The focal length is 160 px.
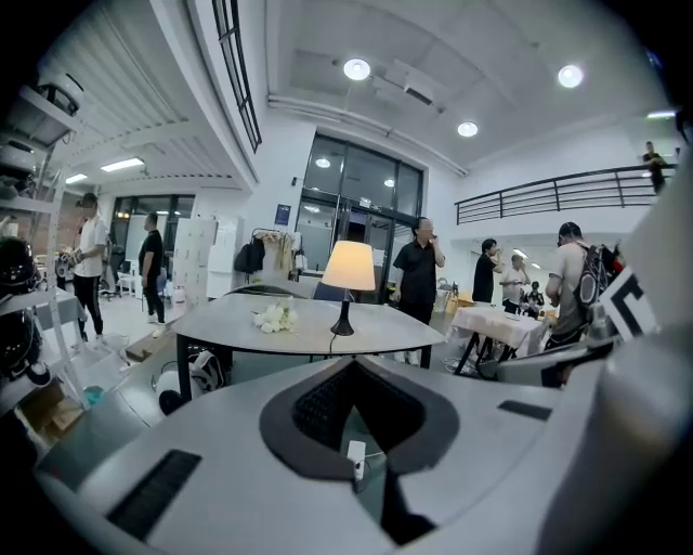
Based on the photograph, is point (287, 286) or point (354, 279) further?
point (287, 286)

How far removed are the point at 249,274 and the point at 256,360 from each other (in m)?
2.248

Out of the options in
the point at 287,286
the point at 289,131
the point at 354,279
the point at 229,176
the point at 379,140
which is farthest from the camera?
the point at 379,140

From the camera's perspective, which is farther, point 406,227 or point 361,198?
point 406,227

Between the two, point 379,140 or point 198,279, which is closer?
point 198,279

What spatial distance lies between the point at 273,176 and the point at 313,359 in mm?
3793

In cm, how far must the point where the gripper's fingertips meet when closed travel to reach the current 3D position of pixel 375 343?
52.9

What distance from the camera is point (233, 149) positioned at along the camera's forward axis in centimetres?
175.3

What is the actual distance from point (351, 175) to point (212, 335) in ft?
15.086

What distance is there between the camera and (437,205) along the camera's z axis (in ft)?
14.464

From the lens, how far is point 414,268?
163.6cm

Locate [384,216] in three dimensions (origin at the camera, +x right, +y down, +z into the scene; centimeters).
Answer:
(95.9, -167.1, 432.5)

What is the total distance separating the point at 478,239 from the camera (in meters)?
3.962

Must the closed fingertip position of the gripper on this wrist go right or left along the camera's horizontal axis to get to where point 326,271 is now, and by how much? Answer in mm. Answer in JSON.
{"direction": "left", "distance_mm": 98}

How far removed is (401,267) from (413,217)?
11.595ft

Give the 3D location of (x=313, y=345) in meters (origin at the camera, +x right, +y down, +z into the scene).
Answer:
(-0.123, 0.230, 0.517)

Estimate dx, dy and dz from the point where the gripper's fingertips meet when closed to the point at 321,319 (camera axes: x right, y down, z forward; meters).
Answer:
(-0.151, 0.156, 0.672)

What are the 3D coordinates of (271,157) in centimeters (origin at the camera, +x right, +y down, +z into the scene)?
(-184.3, -278.1, 311.9)

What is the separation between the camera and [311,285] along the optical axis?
9.735 feet

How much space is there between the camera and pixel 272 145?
121.33 inches

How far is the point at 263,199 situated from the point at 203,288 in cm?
226.4

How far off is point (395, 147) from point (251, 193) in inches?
158.06

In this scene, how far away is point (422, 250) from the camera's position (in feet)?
5.326

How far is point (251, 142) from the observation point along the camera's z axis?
2.601m

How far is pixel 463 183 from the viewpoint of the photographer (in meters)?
4.389

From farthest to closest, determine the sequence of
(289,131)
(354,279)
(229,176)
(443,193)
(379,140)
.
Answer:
(443,193), (379,140), (289,131), (229,176), (354,279)

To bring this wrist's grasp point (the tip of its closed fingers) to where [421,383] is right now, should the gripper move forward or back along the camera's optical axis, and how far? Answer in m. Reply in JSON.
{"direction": "back", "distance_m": 0.042}
